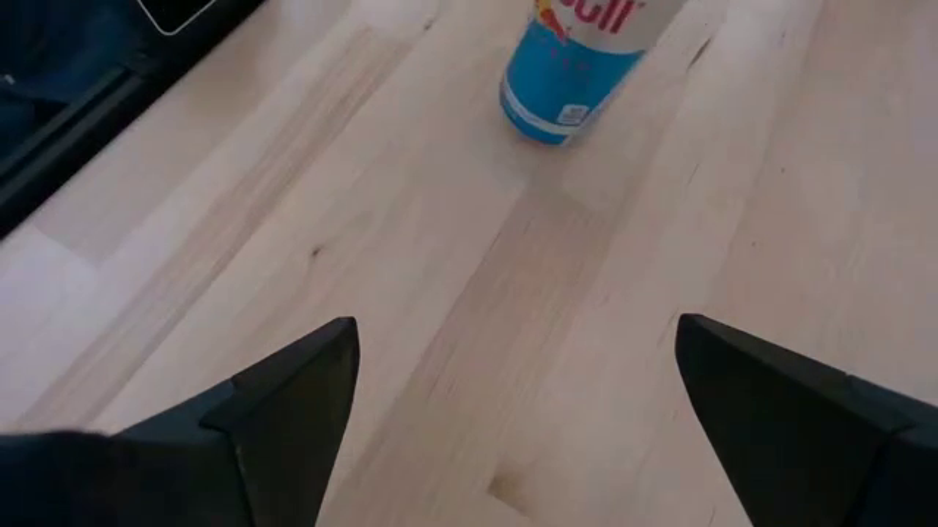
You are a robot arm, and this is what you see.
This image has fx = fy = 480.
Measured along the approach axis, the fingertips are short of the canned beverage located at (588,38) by 8.6 cm.
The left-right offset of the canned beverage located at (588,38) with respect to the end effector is 3.1 cm right.
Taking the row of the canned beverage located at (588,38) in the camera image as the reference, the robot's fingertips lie below it.
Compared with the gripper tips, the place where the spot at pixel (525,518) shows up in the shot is lower.
